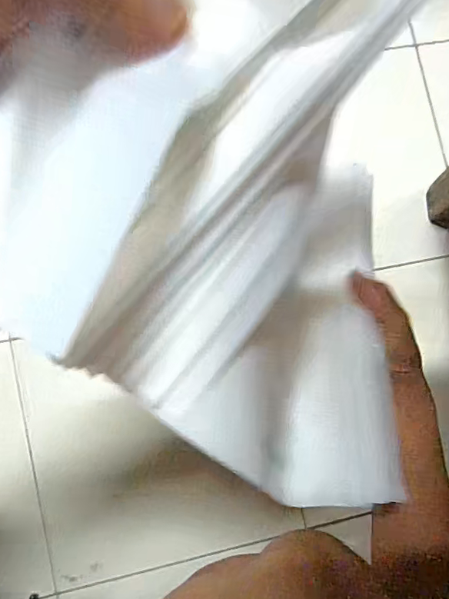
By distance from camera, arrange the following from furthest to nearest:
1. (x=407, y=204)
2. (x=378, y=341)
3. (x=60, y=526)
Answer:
(x=407, y=204) > (x=60, y=526) > (x=378, y=341)

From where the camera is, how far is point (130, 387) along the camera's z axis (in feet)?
0.638

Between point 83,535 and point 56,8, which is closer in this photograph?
point 56,8

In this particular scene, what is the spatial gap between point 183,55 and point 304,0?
4.4 cm

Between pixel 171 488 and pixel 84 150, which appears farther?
pixel 171 488

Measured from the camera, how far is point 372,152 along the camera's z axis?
0.721 meters

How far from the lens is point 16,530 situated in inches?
20.57

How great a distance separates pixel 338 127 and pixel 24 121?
2.184 ft

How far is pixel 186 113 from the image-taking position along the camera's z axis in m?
0.176

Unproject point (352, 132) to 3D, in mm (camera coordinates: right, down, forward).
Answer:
(188, -238, 737)

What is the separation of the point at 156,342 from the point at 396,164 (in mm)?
612

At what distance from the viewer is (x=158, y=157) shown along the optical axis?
177 millimetres

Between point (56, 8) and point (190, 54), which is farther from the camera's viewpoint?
point (190, 54)

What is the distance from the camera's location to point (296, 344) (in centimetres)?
33.4

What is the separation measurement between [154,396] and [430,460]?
10.37 inches

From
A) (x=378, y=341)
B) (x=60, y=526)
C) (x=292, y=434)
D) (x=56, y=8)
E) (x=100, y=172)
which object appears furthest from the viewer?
(x=60, y=526)

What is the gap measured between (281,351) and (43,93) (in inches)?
8.52

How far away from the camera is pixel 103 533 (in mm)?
544

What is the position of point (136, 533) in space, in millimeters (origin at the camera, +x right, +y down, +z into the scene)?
(-107, 283, 548)

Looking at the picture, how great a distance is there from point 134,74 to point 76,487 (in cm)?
51.0

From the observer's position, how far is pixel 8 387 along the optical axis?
559 millimetres

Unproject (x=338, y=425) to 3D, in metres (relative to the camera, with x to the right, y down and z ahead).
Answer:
(0.075, 0.083, 0.302)

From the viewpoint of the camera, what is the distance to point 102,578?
0.524 metres
